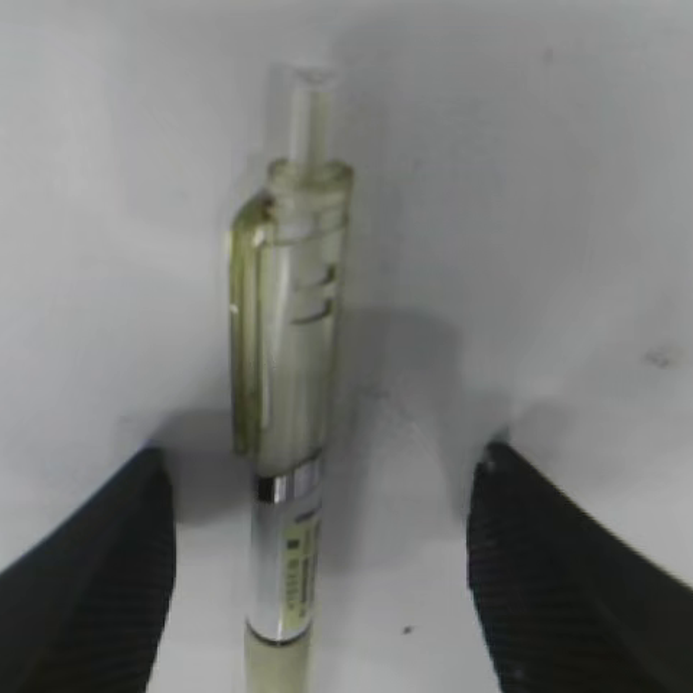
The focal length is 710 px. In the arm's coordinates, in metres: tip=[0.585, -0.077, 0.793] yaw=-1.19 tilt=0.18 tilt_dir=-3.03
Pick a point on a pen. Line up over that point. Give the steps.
Pen: at (290, 227)
Going straight down, the gripper lands at: (318, 466)
Error right in the picture ≈ -0.004 m
Error up in the picture ≈ 0.050 m
Picture right, in the arm's axes = (cos(yaw), sin(yaw)) = (cos(-1.19), sin(-1.19)) = (0.372, -0.928)
Picture up, in the arm's axes = (-sin(yaw), cos(yaw)) = (0.928, 0.372)
Move = error right × picture right + error up × picture up = -0.004 × (0.372, -0.928) + 0.050 × (0.928, 0.372) = (0.045, 0.022) m
Goal = tip + move = (0.585, -0.077) + (0.045, 0.022) = (0.630, -0.055) m
Length of the move = √(0.045² + 0.022²) = 0.050 m
Lined up before the move (within 0.02 m)? 0.050 ≥ 0.02, so no
